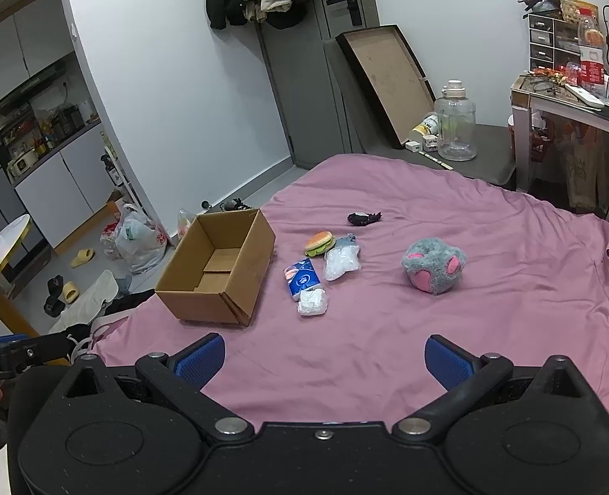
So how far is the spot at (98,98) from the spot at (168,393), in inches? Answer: 58.3
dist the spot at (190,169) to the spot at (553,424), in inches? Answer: 64.2
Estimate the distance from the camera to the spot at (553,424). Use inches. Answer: 1.6
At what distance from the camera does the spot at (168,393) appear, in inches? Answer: 2.6
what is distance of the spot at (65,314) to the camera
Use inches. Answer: 53.6
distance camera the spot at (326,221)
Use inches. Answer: 25.1
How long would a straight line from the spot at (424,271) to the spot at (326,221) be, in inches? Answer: 10.8
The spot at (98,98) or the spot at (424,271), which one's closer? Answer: spot at (424,271)
